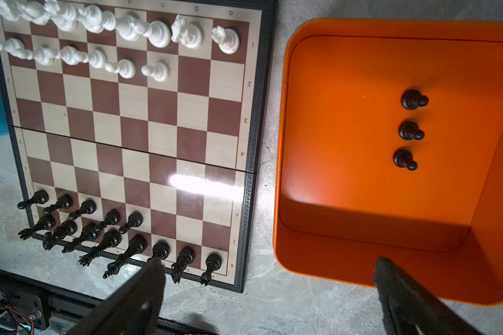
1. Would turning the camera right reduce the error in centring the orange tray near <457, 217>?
yes
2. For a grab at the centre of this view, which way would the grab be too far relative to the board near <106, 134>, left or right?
right
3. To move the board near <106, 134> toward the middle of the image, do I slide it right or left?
right
